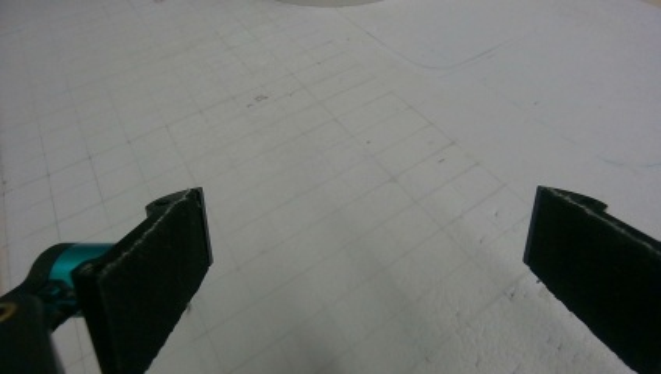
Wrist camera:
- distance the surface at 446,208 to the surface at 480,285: 4cm
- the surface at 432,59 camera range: 26cm
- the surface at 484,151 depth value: 20cm
